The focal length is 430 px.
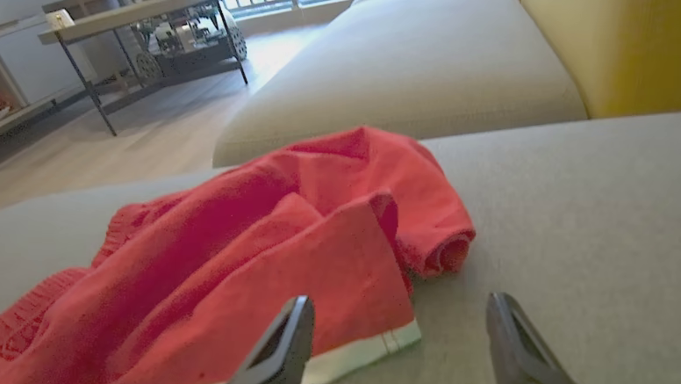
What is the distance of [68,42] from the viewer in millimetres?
1988

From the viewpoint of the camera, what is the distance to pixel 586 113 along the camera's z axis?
552 mm

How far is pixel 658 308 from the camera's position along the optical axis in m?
0.184

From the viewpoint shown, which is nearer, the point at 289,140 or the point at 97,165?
the point at 289,140

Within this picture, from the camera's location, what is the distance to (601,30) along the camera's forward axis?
50.5 centimetres

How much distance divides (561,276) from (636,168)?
0.434 feet

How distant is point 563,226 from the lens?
0.249m

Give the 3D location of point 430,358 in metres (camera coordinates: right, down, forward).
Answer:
(0.041, 0.077, 0.193)

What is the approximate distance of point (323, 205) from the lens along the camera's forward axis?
0.877ft

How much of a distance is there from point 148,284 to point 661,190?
0.307 meters

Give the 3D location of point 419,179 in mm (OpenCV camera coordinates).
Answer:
(44, -7, 238)

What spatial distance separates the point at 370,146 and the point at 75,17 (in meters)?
3.030

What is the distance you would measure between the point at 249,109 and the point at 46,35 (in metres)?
1.756

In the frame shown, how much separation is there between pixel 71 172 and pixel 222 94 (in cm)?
78.5

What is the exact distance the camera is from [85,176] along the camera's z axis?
70.31 inches

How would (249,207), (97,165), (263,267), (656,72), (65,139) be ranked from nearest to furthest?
1. (263,267)
2. (249,207)
3. (656,72)
4. (97,165)
5. (65,139)

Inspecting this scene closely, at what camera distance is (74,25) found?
6.636 ft

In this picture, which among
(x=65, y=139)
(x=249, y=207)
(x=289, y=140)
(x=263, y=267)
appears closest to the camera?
(x=263, y=267)

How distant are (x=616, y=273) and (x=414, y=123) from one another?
0.442 meters

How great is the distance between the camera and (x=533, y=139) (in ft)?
1.193

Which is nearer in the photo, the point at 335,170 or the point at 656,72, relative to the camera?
the point at 335,170

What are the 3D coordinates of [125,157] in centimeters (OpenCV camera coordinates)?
(-84.5, -13.1, 185.3)

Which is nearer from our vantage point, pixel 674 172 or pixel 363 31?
pixel 674 172
